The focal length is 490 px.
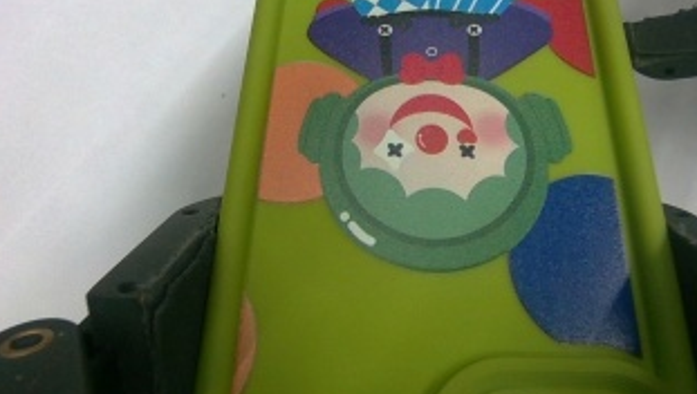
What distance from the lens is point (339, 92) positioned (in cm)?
8.6

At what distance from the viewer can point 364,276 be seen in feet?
0.244

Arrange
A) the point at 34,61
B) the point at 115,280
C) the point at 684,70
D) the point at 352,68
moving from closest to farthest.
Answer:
the point at 115,280, the point at 352,68, the point at 684,70, the point at 34,61

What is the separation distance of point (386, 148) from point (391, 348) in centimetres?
3.2

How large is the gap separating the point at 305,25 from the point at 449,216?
0.046 metres

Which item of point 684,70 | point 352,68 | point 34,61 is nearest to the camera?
point 352,68

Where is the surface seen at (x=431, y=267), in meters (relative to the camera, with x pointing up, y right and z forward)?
(-0.011, 0.013, 0.074)

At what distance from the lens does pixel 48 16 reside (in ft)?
0.639

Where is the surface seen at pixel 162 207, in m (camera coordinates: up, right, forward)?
(-0.003, -0.063, 0.171)

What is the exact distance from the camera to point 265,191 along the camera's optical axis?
0.081 metres

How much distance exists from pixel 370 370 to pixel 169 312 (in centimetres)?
2.8

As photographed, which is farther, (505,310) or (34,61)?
(34,61)

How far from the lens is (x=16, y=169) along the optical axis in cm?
17.6

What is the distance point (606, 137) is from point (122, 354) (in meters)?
0.079

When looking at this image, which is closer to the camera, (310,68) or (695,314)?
(695,314)

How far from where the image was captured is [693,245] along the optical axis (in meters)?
0.068

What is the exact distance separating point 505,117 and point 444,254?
2.6 cm

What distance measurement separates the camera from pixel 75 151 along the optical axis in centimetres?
17.8

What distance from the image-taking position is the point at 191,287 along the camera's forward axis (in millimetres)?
71

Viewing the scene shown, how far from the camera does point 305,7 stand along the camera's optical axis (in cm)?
9.5

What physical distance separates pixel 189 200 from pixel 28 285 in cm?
5.6

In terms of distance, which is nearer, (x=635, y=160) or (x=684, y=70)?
(x=635, y=160)

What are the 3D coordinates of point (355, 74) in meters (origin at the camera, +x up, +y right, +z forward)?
(0.022, 0.001, 0.087)
